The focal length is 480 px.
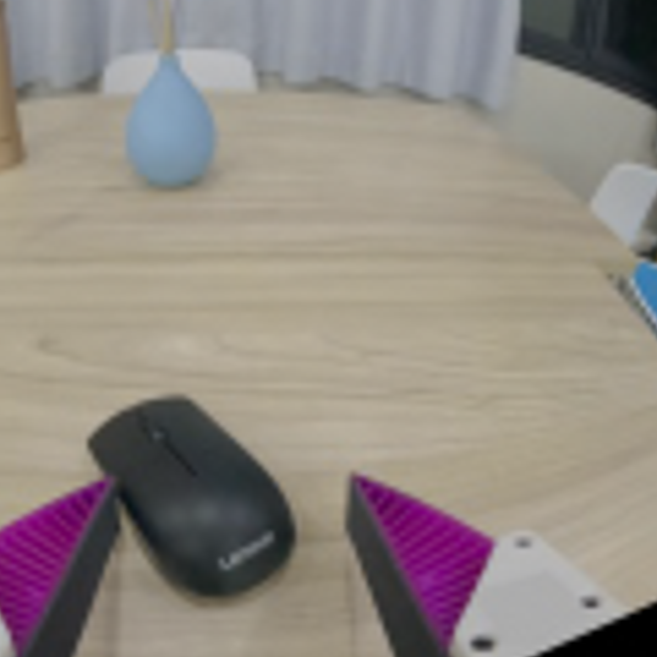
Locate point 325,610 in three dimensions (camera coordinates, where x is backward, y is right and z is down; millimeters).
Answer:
(-176, 4, 118)

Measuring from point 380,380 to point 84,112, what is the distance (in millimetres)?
593

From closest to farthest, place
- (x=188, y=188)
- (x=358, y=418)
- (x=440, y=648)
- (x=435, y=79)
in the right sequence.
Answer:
(x=440, y=648)
(x=358, y=418)
(x=188, y=188)
(x=435, y=79)

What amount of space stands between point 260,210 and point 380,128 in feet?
1.107

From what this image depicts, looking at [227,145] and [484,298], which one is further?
[227,145]

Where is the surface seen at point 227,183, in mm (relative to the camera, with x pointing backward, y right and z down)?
(-446, -96, -142)

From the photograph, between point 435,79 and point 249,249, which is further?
point 435,79

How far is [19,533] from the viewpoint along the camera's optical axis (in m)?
0.100

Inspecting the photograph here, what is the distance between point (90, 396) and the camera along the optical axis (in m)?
0.232

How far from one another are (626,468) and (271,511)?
0.781ft

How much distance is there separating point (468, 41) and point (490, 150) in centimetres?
70.6

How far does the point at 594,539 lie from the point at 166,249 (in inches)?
13.94

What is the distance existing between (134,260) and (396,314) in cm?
19.5

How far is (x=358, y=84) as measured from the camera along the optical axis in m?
1.087

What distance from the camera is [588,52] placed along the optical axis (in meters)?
1.383

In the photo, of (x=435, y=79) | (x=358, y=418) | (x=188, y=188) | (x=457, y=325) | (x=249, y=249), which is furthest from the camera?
(x=435, y=79)

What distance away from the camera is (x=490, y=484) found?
0.784ft

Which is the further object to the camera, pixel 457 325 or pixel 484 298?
pixel 484 298

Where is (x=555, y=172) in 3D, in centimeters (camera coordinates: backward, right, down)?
(-153.8, 85.3, -54.1)

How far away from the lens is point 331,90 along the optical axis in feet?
3.825

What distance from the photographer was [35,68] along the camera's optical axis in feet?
2.920

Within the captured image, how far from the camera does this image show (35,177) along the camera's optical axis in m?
0.409

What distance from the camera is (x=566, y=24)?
1360mm
